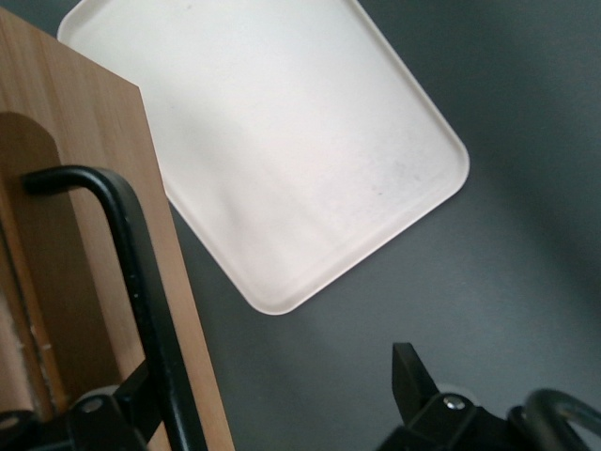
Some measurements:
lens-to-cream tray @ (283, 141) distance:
371 mm
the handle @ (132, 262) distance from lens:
115 mm
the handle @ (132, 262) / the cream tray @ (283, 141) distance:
276 mm
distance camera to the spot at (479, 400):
387 mm
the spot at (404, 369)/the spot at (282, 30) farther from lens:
the spot at (282, 30)
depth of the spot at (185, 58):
370 mm
